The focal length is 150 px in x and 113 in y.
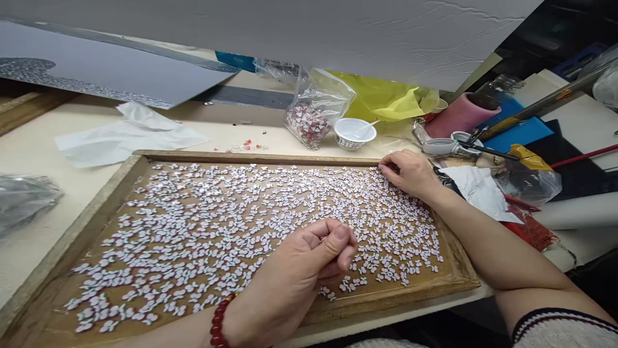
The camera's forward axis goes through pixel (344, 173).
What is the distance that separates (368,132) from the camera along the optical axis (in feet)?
1.080

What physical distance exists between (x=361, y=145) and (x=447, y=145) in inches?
7.61

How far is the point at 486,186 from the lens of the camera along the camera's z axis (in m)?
0.327

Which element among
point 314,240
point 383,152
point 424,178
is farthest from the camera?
point 383,152

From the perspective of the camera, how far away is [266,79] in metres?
0.418

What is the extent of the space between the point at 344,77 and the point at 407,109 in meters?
0.185

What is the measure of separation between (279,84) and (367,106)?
29.0 centimetres

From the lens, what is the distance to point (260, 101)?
14.54 inches

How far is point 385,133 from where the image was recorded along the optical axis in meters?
0.390

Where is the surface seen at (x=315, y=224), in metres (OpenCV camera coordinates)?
(-0.032, 0.075, 0.169)

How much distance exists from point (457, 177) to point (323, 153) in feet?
0.913

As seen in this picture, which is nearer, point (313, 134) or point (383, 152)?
point (313, 134)

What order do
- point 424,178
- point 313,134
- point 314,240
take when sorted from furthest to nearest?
point 313,134
point 424,178
point 314,240

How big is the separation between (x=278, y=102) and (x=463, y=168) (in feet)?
1.562

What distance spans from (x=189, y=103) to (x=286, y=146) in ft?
0.798

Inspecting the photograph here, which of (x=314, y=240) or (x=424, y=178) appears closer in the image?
(x=314, y=240)

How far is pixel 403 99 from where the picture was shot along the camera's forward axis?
0.258 meters

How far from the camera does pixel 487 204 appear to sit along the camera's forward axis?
29.4cm

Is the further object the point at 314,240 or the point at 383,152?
the point at 383,152

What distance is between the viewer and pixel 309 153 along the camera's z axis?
0.305m

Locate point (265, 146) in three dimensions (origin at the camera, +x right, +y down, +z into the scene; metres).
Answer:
(-0.151, -0.067, 0.292)

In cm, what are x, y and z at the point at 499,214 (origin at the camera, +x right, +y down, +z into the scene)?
(28.8, 10.3, 28.4)

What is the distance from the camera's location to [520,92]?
1.143 ft
